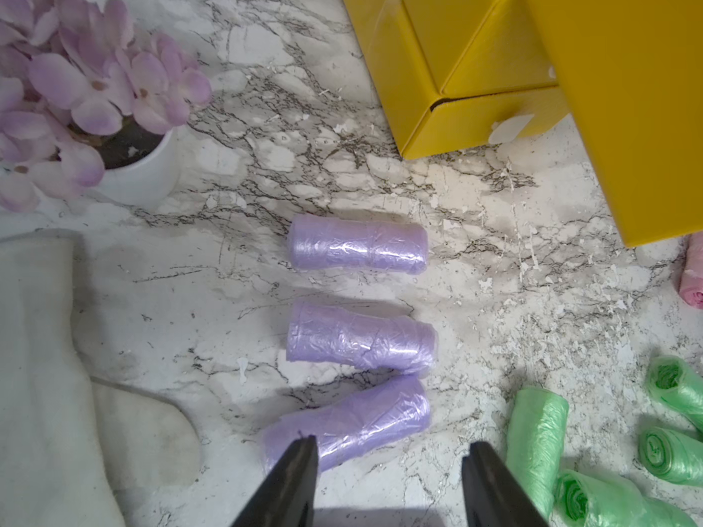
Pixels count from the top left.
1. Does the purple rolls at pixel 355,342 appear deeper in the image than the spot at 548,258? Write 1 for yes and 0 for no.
0
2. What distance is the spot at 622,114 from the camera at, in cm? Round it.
around 13 cm
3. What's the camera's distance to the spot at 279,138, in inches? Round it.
around 11 in
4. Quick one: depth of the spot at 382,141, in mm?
around 298 mm
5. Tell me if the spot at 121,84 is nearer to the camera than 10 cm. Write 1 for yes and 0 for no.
0
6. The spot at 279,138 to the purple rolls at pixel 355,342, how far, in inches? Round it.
around 6 in
